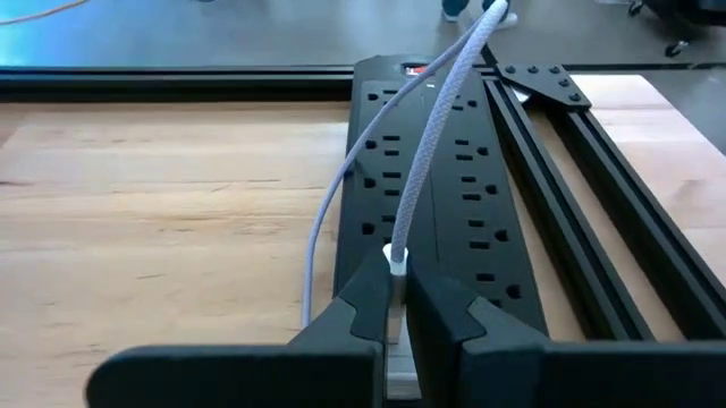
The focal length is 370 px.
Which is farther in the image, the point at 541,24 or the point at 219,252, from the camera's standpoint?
the point at 541,24

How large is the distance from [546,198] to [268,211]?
171mm

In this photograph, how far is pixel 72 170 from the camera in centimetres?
23.3

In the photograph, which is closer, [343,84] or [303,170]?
[303,170]

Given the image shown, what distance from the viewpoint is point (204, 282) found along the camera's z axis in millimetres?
192

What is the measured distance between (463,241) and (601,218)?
0.114 metres

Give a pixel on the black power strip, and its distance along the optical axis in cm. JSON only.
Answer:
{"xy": [454, 180], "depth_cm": 21.5}

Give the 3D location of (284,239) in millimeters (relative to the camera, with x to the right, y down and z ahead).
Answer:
(-45, 19, 210)

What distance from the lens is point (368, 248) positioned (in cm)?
18.6

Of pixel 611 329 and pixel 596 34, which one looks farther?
pixel 596 34

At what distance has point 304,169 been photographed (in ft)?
0.795

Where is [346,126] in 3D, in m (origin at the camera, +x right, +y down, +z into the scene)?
(-0.013, -0.058, 0.270)

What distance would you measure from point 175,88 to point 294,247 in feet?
0.585

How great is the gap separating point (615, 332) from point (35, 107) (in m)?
0.397

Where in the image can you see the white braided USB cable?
(422,147)

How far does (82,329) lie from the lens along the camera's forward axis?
0.175 metres

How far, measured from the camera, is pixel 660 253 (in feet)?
0.677

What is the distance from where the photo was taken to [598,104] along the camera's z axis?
0.308 meters

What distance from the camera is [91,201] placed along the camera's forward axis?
22.0 centimetres
